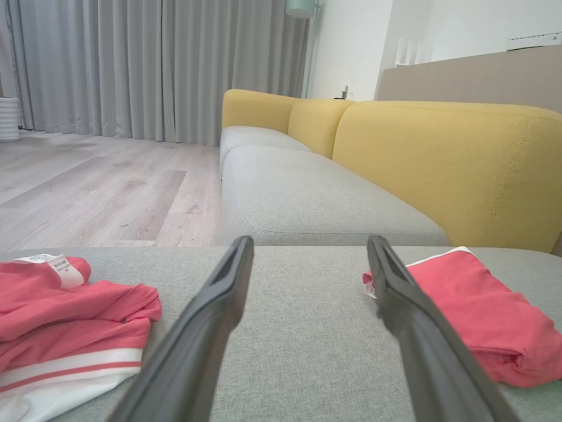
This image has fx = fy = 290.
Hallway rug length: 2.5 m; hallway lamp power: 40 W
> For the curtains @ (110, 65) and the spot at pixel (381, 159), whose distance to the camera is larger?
The curtains @ (110, 65).
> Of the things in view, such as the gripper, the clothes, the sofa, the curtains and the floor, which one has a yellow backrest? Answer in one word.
Sofa
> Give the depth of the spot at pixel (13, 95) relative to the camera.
286 centimeters.
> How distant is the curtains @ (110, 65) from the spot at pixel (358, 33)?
254 centimeters.
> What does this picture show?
A two-fingered gripper is over a grey surface with red and white fabric items on either side, in a room with a long couch and drapes in the background.
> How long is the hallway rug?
The hallway rug is 2.5 m long.
